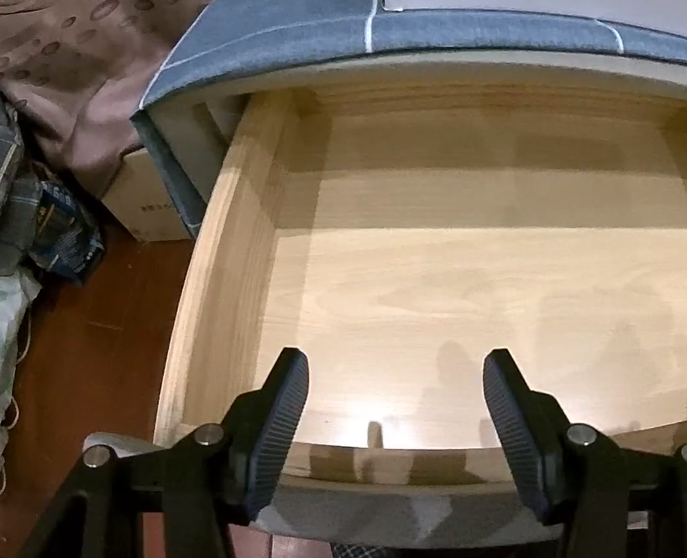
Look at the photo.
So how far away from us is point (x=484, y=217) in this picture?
I'd say 0.289 m.
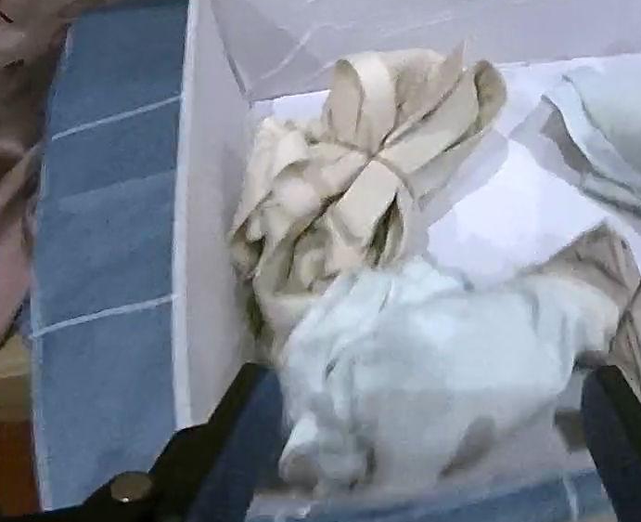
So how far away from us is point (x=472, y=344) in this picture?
I'd say 0.191 m.
